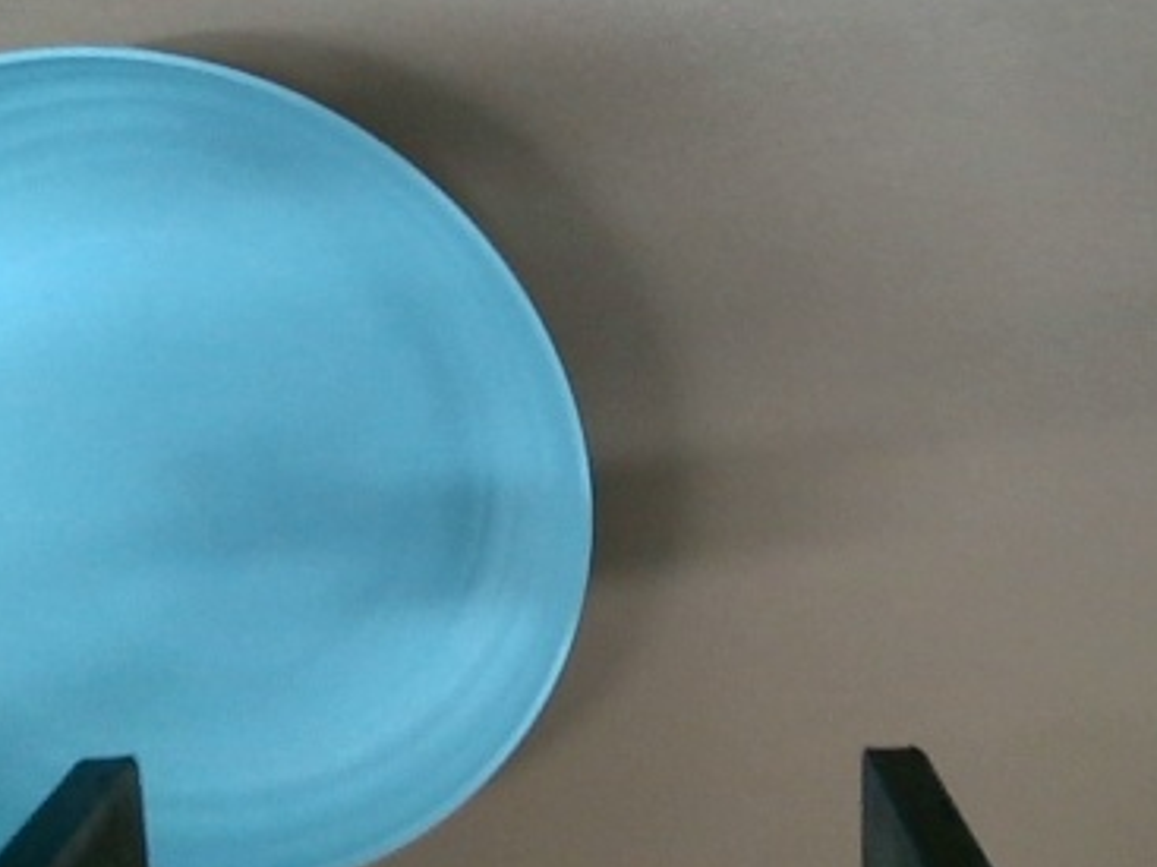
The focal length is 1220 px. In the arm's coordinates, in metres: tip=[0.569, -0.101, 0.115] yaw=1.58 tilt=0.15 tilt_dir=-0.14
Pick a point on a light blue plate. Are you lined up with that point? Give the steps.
Light blue plate: at (115, 414)
Where the gripper would land: (545, 455)
Error right in the image ≈ -0.098 m
Error up in the image ≈ 0.009 m
Image right, in the arm's axes = (cos(yaw), sin(yaw)) = (cos(1.58), sin(1.58)) = (-0.009, 1.000)
Image up, in the arm's axes = (-sin(yaw), cos(yaw)) = (-1.000, -0.009)
Move = error right × image right + error up × image up = -0.098 × (-0.009, 1.000) + 0.009 × (-1.000, -0.009) = (-0.008, -0.098) m
New position = tip + move = (0.569, -0.101) + (-0.008, -0.098) = (0.561, -0.199) m
Distance to move = √((-0.008)² + (-0.098)²) = 0.098 m
Lined up (within 0.02 m)? 0.098 ≥ 0.02, so no
